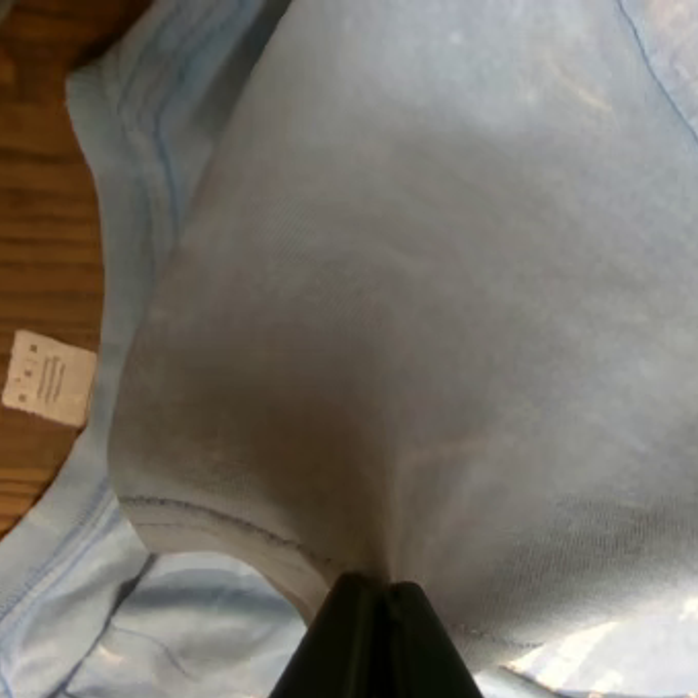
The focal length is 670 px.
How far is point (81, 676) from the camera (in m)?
0.25
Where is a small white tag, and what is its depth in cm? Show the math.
Location: (50, 368)
Edge pixels: (9, 368), (90, 388)
Size in pixels = sqrt((90 - 9)^2 + (388 - 368)^2) = 83 px
Physical size: about 2.4 cm
Depth = focal length * physical size / size in pixels = 670 * 2.4 / 83 = 19.4 cm
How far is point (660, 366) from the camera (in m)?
0.21
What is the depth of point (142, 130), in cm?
16.6
